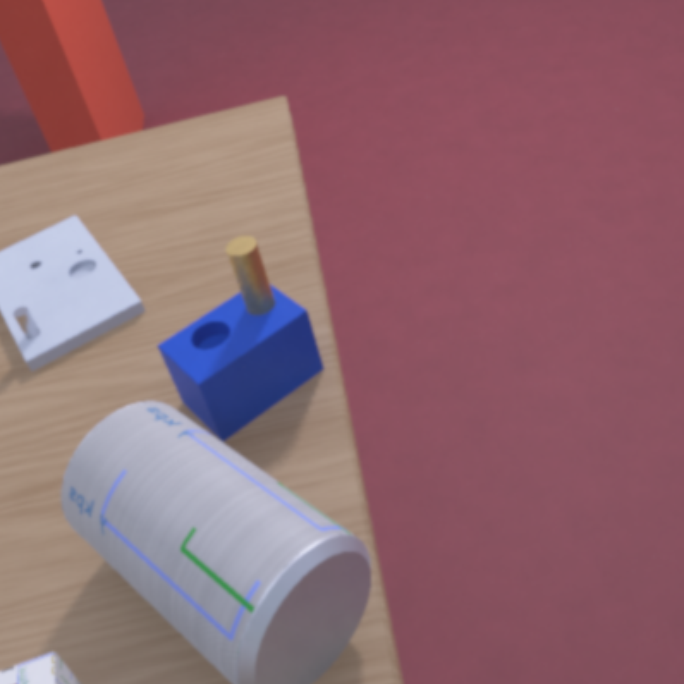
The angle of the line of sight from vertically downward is 47°.
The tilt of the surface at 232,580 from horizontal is 25°.
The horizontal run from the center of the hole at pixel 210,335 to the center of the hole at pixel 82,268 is 16.2 cm.
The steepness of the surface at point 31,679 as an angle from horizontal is 0°.
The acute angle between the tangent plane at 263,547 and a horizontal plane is 1°.
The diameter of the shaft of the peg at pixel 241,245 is 1.5 cm.
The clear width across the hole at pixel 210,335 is 2.0 cm.
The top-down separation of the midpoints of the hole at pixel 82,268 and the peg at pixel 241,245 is 16.9 cm.
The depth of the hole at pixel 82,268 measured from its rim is 0.5 cm.
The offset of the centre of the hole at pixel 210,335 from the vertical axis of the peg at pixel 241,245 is 3.0 cm.
